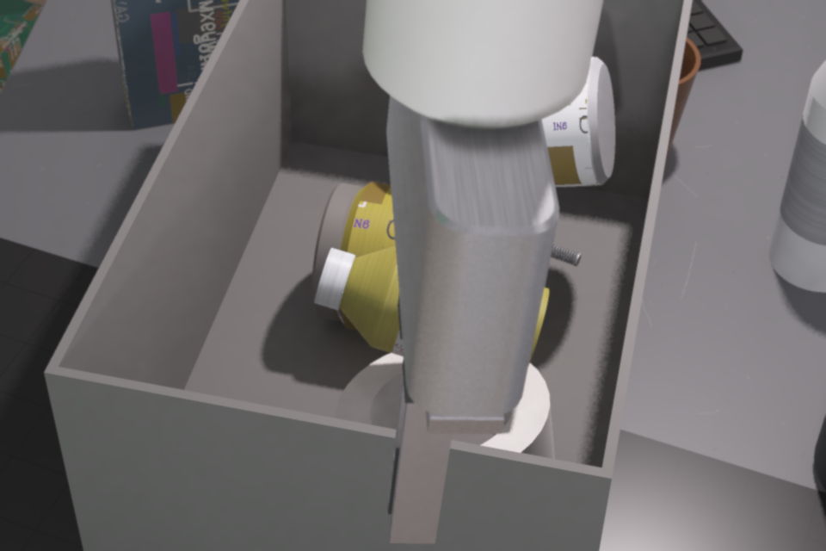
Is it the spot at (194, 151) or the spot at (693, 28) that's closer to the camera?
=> spot at (194, 151)
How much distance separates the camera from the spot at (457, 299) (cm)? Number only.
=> 33.9
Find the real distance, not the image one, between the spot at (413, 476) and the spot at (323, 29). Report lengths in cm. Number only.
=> 60.1
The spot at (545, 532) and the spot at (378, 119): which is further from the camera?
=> spot at (378, 119)
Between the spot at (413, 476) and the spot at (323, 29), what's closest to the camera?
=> spot at (413, 476)
